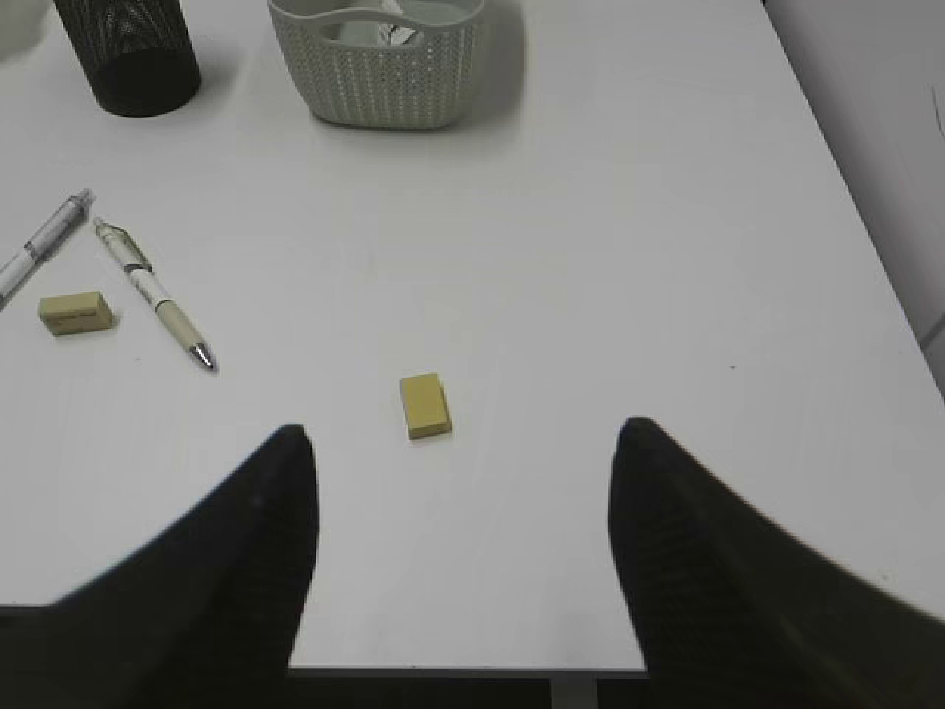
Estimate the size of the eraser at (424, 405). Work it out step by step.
True span ≈ 3.3 cm
Edge pixels: (419, 375), (430, 435)
Apparent span = √((430 - 419)² + (435 - 375)²) = 61 px
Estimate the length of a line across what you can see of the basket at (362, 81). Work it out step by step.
True span ≈ 13.3 cm
Edge pixels: (288, 64), (483, 64)
Apparent span = 483 - 288 = 195 px
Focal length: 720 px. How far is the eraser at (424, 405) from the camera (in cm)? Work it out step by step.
Distance from the camera = focal length · true span / apparent span = 720 · 3.3 / 61 = 39.0 cm
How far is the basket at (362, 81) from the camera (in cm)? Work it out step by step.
Distance from the camera = focal length · true span / apparent span = 720 · 13.3 / 195 = 49.1 cm
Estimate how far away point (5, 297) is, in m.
0.425
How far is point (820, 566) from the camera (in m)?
0.078
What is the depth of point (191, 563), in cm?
7.9
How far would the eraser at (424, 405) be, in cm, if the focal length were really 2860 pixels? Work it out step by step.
Distance from the camera = focal length · true span / apparent span = 2860 · 3.3 / 61 = 154.7 cm
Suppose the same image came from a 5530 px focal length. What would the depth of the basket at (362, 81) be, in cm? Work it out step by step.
Distance from the camera = focal length · true span / apparent span = 5530 · 13.3 / 195 = 377.2 cm
